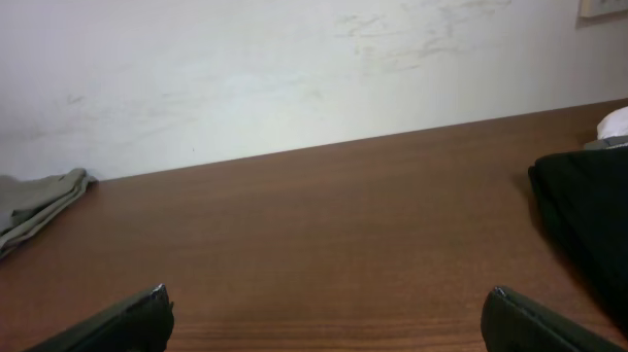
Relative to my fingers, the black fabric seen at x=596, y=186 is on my right.
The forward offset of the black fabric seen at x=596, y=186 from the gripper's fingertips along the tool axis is 0.234 meters.
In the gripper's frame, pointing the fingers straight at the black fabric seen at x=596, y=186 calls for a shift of 0.273 meters to the right and 0.076 meters down.
